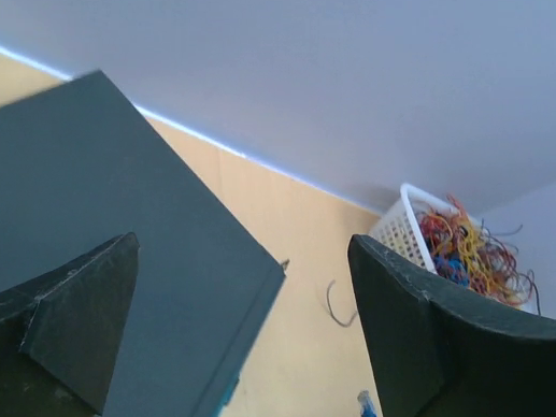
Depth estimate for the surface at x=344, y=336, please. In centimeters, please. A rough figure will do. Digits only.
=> 55
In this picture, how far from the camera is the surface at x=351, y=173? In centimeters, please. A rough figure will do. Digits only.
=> 68
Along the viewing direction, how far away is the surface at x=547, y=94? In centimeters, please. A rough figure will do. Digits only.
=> 58
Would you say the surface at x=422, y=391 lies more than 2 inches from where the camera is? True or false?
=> True
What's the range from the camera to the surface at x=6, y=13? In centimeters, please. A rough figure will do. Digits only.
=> 36
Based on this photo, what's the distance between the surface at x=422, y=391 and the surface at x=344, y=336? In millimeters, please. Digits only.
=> 483
